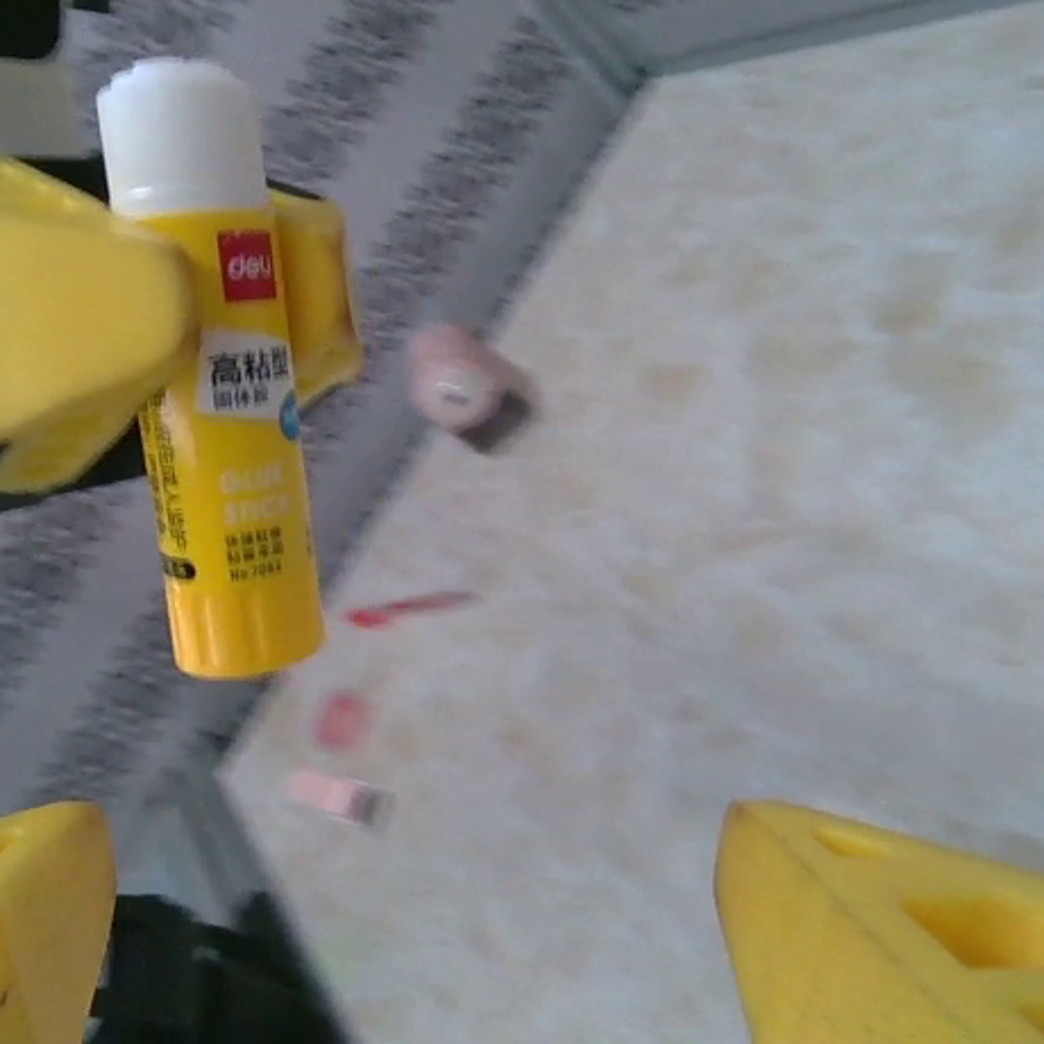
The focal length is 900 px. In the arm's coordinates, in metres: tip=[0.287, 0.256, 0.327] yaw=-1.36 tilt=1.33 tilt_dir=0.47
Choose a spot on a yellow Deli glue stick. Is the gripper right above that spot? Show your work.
Yellow Deli glue stick: pixel (178, 119)
Spot straight below the gripper: right of the picture
Error right in the picture: about 0.007 m (measured in the arm's xy plane; from this camera angle, the point appears left of the landing spot)
Error up in the picture: about 0.085 m
Picture right, in the arm's axes = (cos(yaw), sin(yaw)) = (cos(-1.36), sin(-1.36)) = (0.209, -0.978)
Picture up, in the arm's axes = (-sin(yaw), cos(yaw)) = (0.978, 0.209)
Move = error right * picture right + error up * picture up = 0.007 * (0.209, -0.978) + 0.085 * (0.978, 0.209) = (0.085, 0.011) m
New position = tip + move = (0.287, 0.256) + (0.085, 0.011) = (0.372, 0.267) m
Distance to move = sqrt(0.085^2 + 0.011^2) = 0.086 m
Lined up (within 0.02 m)? 0.086 >= 0.02, so no
